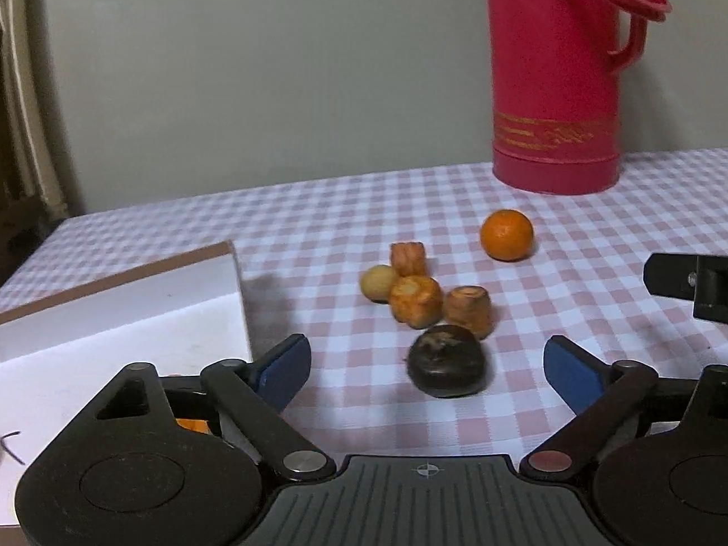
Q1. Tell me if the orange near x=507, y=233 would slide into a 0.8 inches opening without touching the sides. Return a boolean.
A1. False

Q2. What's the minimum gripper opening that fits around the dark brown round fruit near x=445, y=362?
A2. Approximately 1.6 inches.

